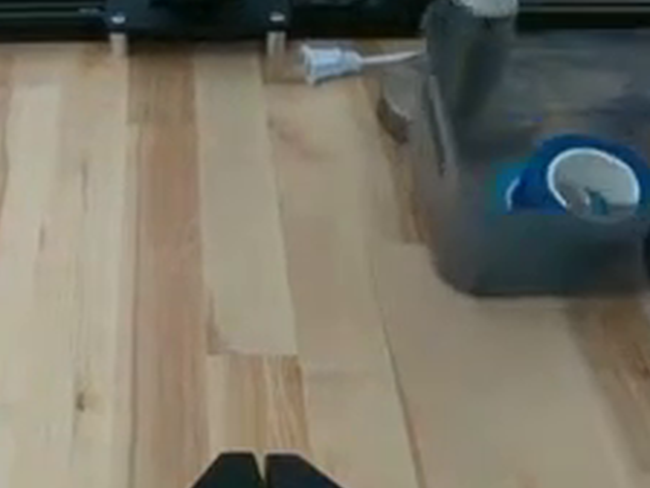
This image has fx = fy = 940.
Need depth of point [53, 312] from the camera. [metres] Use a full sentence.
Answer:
Point [53, 312] appears at a camera distance of 0.455m.
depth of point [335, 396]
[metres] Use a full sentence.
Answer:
Looking through the camera, point [335, 396] is about 0.434m away.
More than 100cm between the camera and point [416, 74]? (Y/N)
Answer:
N.
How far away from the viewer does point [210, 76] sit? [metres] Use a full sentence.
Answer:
The camera sees point [210, 76] at a depth of 0.631m.
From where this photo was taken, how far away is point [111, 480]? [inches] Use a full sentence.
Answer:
The range from the camera to point [111, 480] is 15.2in.
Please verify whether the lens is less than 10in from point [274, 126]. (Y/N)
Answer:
N.
